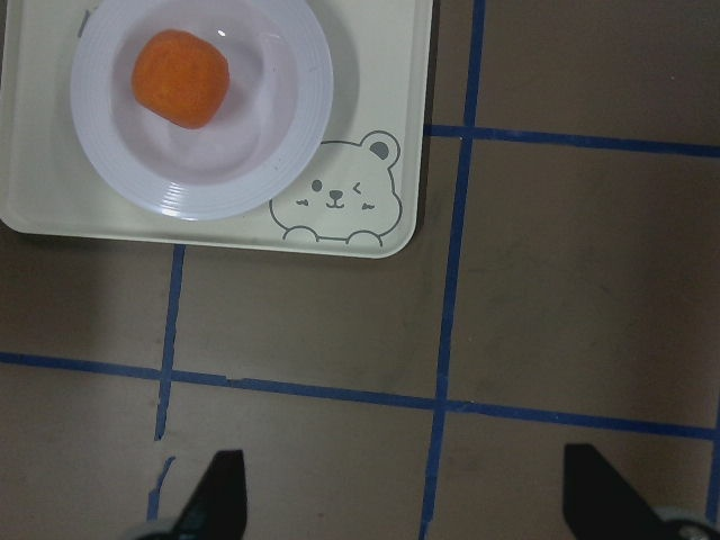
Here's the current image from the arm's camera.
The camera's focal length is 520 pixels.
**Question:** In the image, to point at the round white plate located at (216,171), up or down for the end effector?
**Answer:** up

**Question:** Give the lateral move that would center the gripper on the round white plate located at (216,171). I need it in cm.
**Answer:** left: 14.3 centimeters

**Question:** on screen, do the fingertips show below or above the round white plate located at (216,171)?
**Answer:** below

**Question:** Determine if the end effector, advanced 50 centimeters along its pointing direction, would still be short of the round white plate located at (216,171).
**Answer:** no

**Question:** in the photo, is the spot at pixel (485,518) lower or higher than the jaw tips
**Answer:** lower

